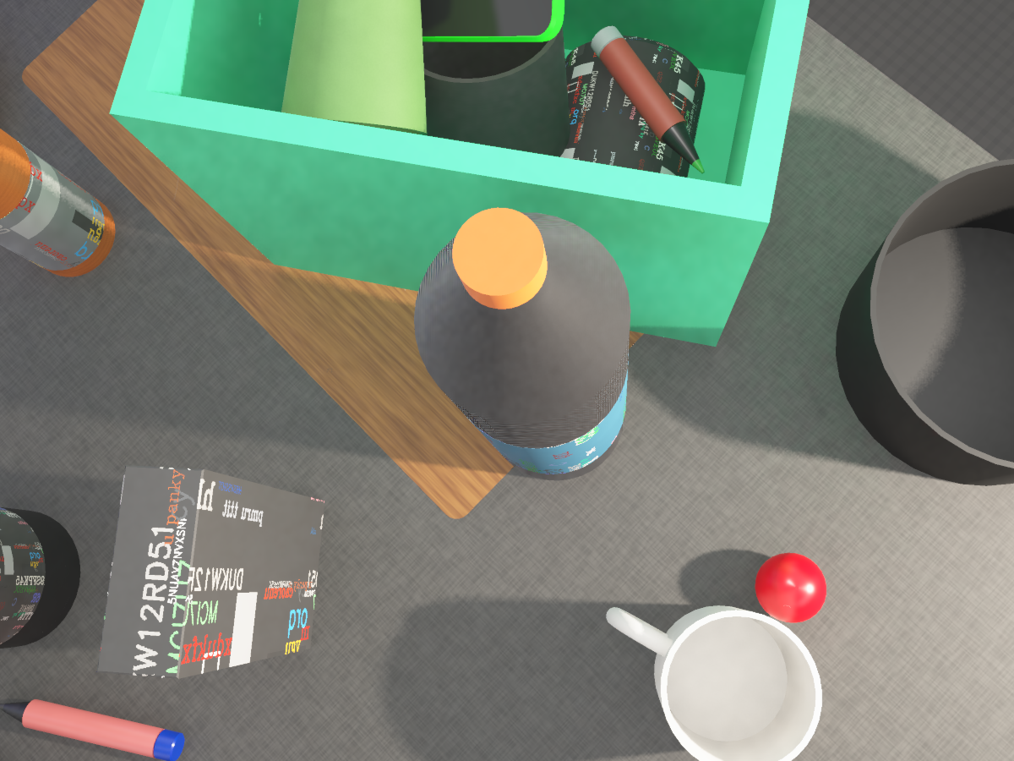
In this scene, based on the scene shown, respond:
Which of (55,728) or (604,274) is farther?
(55,728)

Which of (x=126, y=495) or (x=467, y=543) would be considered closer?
(x=126, y=495)

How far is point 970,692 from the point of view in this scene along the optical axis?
559mm

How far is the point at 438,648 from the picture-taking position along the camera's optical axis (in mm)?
596

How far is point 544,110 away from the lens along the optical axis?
51.4cm

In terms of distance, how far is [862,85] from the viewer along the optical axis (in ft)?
2.10

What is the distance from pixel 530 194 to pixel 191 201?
1.117 feet

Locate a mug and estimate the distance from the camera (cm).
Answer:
(732, 683), 57.0 cm

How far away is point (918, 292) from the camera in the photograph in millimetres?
603

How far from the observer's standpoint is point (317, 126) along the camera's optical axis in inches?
17.01

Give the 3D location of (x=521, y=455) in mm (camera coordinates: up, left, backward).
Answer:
(-38, -8, -494)

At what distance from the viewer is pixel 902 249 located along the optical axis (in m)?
0.61

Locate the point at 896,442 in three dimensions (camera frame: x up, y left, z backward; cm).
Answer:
(-3.6, -22.7, -56.4)

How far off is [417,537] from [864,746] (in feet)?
0.95

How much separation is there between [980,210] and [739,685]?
1.044 ft

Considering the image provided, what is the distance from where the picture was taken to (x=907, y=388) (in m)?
0.59

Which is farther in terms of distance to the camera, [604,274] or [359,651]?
[359,651]

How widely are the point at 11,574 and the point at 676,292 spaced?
411 mm
